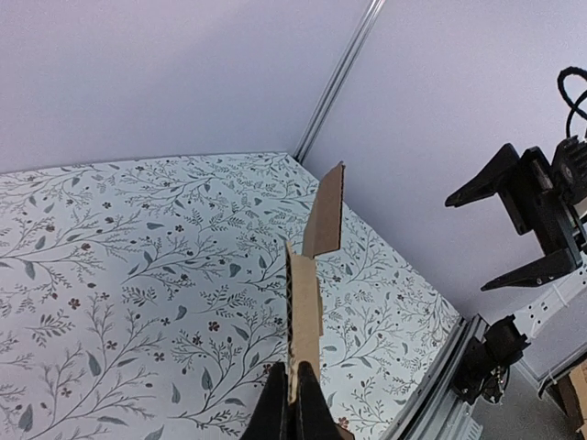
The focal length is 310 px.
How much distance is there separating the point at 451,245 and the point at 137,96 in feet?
2.693

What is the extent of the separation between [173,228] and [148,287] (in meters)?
0.140

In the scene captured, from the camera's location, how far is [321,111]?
939 mm

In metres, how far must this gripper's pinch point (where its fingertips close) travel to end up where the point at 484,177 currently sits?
0.236

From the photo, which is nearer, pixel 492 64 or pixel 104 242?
pixel 104 242

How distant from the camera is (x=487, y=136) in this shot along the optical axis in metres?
0.641

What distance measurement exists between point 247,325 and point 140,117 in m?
0.465

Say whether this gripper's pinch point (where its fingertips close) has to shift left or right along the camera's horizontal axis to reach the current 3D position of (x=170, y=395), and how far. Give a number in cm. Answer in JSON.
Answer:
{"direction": "left", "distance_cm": 14.3}

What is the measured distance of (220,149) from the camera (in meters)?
0.799

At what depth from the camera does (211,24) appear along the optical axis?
53.6cm

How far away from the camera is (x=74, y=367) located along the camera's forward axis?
27.5 cm

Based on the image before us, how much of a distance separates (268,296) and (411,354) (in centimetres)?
29.2

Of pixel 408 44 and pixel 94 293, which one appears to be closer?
pixel 94 293

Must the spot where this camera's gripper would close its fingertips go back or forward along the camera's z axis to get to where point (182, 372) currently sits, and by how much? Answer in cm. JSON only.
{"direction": "forward", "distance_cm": 24.6}

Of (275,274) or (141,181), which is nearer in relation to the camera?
(275,274)

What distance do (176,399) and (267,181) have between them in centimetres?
57.8

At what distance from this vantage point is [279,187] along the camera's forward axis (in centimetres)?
79.3

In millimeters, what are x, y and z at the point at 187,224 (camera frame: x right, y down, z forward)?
(-189, 16, 550)

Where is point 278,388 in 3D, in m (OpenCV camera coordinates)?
(-0.003, 0.048, 0.077)

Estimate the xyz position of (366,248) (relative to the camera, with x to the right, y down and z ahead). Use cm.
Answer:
(18.3, 8.2, 74.0)

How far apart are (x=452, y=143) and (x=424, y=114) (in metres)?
0.110

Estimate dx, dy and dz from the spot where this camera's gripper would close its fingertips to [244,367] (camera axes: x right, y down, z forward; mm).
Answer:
(-62, 150, 288)

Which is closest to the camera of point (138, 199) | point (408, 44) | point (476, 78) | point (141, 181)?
point (138, 199)

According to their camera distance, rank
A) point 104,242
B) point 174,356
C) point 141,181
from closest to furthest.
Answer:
1. point 174,356
2. point 104,242
3. point 141,181

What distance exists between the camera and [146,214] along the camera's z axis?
52.2 centimetres

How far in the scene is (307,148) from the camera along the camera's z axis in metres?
1.013

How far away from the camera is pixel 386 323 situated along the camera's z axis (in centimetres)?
55.9
